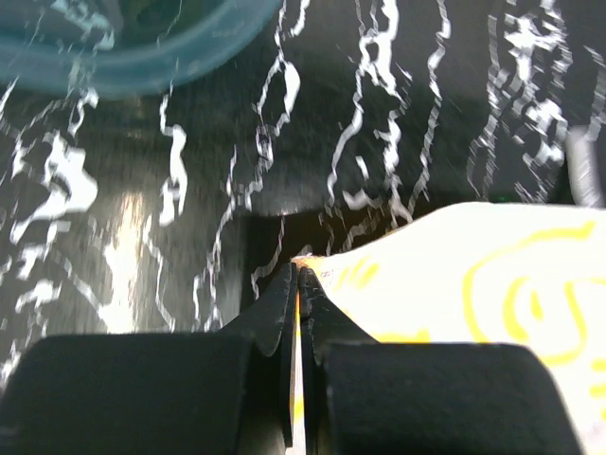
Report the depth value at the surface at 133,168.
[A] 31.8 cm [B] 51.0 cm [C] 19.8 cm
C
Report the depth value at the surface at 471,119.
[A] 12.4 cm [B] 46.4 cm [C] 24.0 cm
C
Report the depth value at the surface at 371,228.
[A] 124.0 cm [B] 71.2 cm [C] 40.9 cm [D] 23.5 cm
D
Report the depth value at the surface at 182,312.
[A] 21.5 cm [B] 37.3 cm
A
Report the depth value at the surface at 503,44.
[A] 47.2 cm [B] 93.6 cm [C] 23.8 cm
C
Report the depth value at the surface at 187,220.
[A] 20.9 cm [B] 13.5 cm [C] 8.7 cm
A
